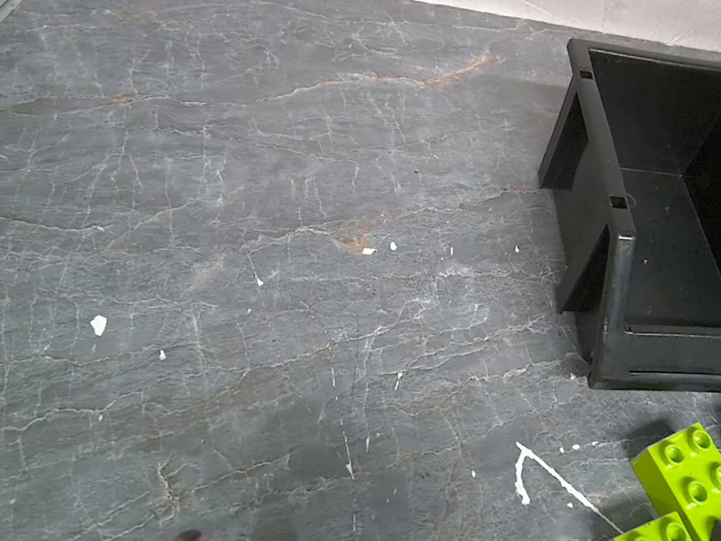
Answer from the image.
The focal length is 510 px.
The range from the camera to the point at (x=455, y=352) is 25.3 centimeters.
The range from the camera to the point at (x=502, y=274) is 28.0 centimeters.
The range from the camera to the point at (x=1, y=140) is 34.1 centimeters.
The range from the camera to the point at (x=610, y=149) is 22.2 centimeters.
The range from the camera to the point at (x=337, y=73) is 38.8 centimeters.
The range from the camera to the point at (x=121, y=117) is 35.5 centimeters.
